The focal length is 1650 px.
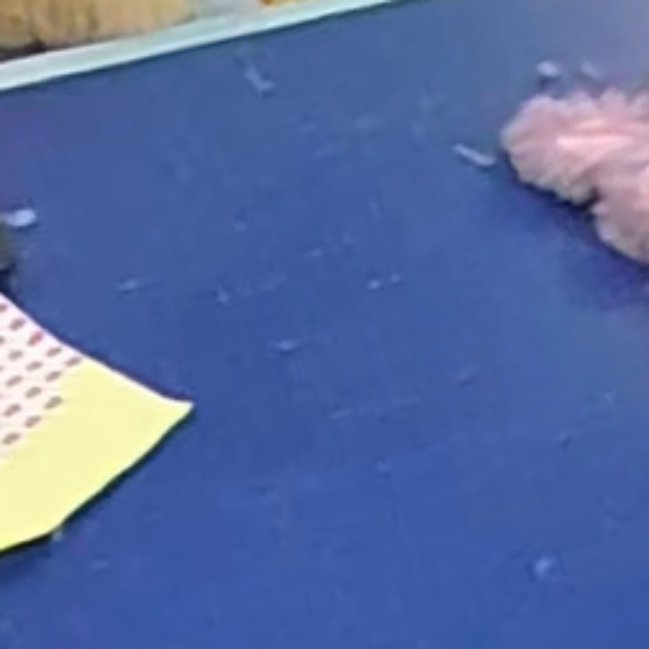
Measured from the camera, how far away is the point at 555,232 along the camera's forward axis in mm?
723

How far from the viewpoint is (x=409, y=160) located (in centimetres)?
73.5

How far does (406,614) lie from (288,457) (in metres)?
0.07

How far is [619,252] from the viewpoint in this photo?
0.72m

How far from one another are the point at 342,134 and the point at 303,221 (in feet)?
0.25

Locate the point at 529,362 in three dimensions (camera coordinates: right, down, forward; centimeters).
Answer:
(7.7, 1.5, 63.9)

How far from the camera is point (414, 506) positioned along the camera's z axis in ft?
1.89

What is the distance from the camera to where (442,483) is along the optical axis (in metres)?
0.59

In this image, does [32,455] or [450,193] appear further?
[450,193]

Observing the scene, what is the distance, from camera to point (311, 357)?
0.63 metres

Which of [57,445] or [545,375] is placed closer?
[57,445]

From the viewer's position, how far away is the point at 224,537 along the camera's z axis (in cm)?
54.2

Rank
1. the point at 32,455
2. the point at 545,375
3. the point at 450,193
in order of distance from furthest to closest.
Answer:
the point at 450,193 > the point at 545,375 > the point at 32,455

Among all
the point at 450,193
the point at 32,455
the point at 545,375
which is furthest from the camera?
the point at 450,193

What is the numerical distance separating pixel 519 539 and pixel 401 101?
10.56 inches

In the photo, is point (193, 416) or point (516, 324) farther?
point (516, 324)

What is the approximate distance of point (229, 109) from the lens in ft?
2.43

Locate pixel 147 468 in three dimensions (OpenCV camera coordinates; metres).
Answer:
(-0.060, 0.049, 0.558)

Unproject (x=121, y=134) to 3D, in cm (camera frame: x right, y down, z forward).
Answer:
(-8.8, -8.3, 71.3)

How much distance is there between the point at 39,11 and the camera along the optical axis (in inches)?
29.86

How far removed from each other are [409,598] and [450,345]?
4.96 inches

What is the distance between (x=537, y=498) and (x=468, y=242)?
15.5 cm

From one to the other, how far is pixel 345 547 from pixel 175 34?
316 millimetres
